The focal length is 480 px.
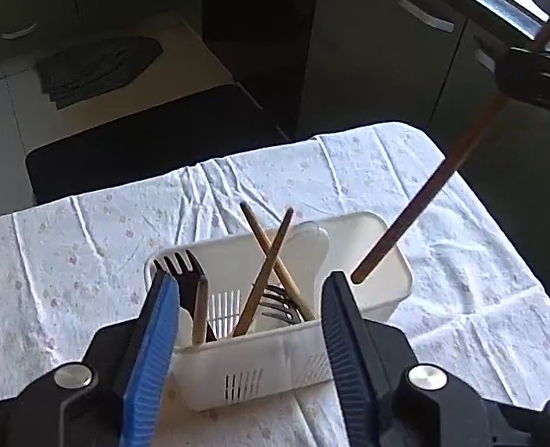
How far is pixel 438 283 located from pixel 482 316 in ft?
0.183

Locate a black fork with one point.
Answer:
(184,271)

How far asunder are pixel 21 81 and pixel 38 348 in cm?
162.6

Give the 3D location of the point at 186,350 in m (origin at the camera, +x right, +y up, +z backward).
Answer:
(-0.044, -0.065, -0.235)

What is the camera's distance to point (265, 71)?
1.422 m

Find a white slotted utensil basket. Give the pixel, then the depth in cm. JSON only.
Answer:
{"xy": [284, 360], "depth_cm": 29.3}

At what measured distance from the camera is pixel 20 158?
1.424 metres

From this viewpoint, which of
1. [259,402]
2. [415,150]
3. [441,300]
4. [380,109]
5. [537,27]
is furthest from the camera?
[380,109]

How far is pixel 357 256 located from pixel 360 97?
840 mm

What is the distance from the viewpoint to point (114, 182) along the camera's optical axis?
1.383 m

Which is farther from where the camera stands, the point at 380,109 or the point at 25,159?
the point at 25,159

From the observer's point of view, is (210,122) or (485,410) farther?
(210,122)

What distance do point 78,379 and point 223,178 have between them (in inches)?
17.21

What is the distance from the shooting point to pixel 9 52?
5.138 feet

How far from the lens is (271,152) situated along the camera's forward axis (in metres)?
0.540

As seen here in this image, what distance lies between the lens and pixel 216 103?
1.610 metres

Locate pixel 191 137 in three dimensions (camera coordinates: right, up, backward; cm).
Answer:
(-26.7, 27.4, -151.3)

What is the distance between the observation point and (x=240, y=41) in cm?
147.2

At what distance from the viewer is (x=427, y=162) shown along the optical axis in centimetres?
55.3

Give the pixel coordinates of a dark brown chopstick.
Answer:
(441, 171)
